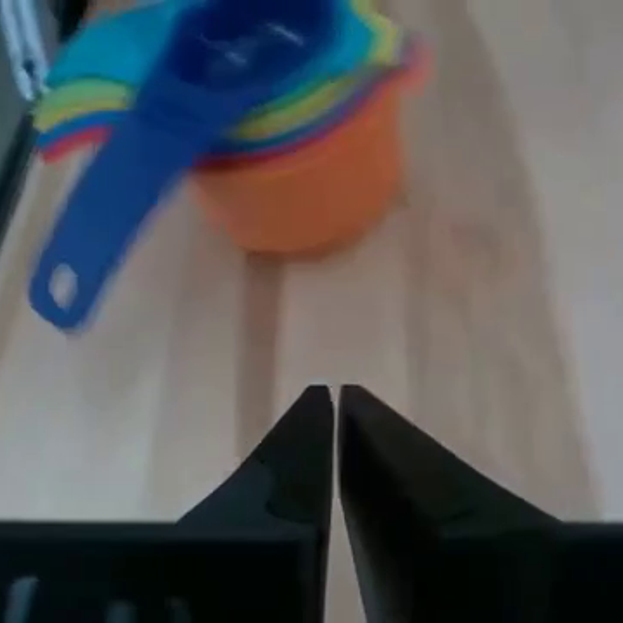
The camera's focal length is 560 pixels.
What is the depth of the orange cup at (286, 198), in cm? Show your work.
True size ≈ 6.8 cm
Opposite edges: (224, 228), (401, 145)
Size in pixels = √((401 − 224)² + (228 − 145)²) = 195 px
Distance from the camera = focal length × true size / size in pixels = 560 × 6.8 / 195 = 19.5 cm
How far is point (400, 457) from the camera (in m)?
0.074
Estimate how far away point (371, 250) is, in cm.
19.8
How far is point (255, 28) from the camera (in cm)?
17.2
